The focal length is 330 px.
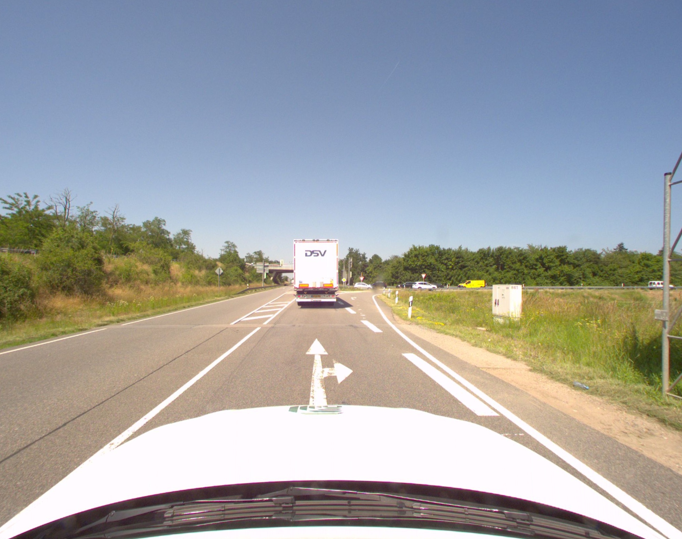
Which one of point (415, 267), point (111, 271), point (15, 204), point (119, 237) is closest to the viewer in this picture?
point (111, 271)

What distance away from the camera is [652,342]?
5.61 metres

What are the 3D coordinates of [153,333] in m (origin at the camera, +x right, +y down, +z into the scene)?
(-5.69, 1.92, 9.36)

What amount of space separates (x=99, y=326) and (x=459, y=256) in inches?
3080

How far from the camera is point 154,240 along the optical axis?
76195mm

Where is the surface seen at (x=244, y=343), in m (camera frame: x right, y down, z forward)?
(-2.44, 1.82, 7.95)

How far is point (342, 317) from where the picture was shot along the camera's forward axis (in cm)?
1455

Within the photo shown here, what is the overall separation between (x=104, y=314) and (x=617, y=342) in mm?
19773

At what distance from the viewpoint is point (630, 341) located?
6015 mm

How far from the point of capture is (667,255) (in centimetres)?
485

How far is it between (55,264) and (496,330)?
22483 mm

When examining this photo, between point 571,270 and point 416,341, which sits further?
point 571,270

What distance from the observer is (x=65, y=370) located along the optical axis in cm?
527

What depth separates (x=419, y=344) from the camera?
807cm

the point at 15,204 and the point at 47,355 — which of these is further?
the point at 15,204

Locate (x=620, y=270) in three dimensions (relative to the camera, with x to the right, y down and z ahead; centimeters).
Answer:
(6416, 27, 8251)

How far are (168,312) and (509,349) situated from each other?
15838 millimetres

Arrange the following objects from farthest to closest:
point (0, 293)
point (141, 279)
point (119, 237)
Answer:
1. point (119, 237)
2. point (141, 279)
3. point (0, 293)

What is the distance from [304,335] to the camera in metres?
9.23

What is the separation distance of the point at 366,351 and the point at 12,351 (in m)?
8.16

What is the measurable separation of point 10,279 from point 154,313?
5.97m

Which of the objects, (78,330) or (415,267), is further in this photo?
(415,267)

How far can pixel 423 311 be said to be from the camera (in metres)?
18.0
